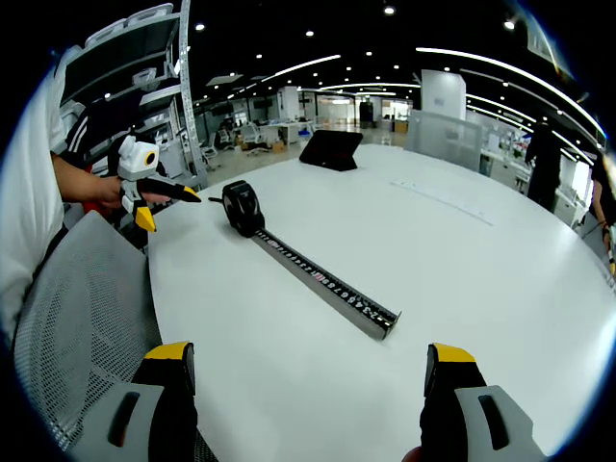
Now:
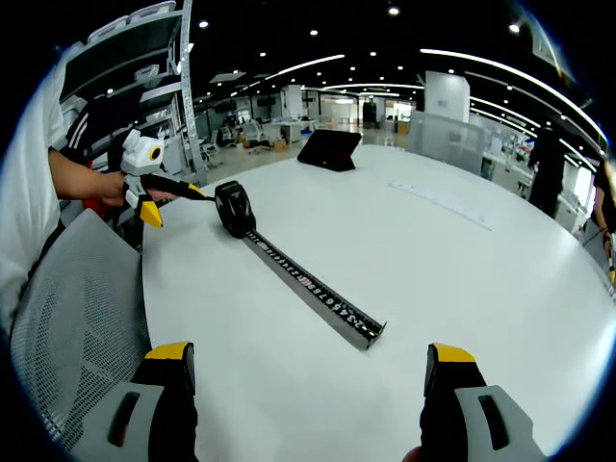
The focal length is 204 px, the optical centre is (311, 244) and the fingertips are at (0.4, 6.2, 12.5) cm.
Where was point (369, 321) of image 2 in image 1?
[384, 312]
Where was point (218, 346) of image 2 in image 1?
[219, 346]
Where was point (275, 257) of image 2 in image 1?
[287, 254]
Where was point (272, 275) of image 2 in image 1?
[284, 272]
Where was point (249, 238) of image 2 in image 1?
[259, 236]
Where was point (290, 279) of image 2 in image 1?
[303, 275]
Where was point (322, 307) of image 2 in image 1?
[338, 300]
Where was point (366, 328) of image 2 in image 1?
[381, 319]
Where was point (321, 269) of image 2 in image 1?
[333, 264]
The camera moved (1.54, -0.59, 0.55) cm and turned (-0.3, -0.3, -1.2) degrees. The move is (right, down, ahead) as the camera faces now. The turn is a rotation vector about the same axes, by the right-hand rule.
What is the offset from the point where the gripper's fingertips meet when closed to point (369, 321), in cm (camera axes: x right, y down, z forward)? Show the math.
Same point in image 1: (384, 312)
Lens distortion: too large to triangulate
Depth ~ 17.9 cm
Right of the camera ~ 5.5 cm
Down from the camera ~ 7.4 cm
Offset = (right, down, depth) - fingertips = (5.5, 7.4, 17.9) - (0.4, 6.2, 12.5) = (5.1, 1.2, 5.4) cm
Would closing now pinch that exact spot? no
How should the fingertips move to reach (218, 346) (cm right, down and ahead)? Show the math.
Same point in image 1: (219, 346)
Lens distortion: too large to triangulate
Depth ~ 17.1 cm
Right of the camera ~ -9.4 cm
Down from the camera ~ 10.3 cm
Offset = (right, down, depth) - fingertips = (-9.4, 10.3, 17.1) - (0.4, 6.2, 12.5) = (-9.8, 4.1, 4.6) cm
Would closing now pinch that exact spot? no
